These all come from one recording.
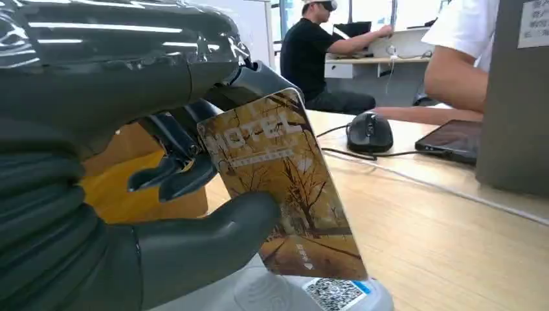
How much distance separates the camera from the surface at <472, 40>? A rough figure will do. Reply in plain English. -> The depth of the surface at <472, 40> is 56 centimetres.
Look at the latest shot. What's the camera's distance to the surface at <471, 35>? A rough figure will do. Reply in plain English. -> From where the picture was taken, the surface at <471, 35> is about 55 centimetres away.
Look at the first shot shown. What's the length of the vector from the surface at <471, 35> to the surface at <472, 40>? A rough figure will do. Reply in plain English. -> The vector from the surface at <471, 35> to the surface at <472, 40> has a length of 1 centimetre.
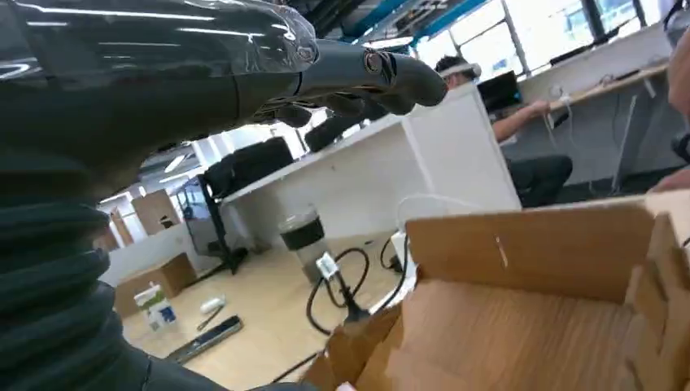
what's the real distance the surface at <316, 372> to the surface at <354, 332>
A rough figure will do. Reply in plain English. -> The surface at <316, 372> and the surface at <354, 332> sit about 4 centimetres from each other.
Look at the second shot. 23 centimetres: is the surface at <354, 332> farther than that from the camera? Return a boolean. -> True
